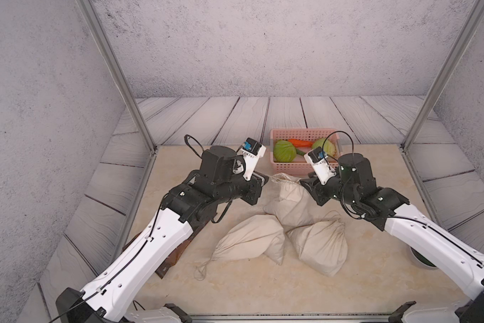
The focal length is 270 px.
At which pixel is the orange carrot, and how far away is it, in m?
(296, 142), 1.231 m
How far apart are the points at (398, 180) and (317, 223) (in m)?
0.474
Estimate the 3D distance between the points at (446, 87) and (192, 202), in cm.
102.2
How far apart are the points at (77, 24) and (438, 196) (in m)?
1.381
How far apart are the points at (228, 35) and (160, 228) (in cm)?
70.6
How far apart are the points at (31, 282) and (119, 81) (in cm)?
68.8
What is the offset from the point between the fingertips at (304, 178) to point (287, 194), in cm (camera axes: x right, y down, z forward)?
-5.0, 4.7, -0.8
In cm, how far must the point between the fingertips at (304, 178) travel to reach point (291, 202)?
8.1
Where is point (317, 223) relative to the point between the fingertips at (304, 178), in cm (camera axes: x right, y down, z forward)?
5.5, 15.0, 7.8
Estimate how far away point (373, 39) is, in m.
0.915
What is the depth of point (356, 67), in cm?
99.1
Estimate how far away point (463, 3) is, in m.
0.832
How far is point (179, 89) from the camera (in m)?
1.058
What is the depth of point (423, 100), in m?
1.086
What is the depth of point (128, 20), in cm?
86.4
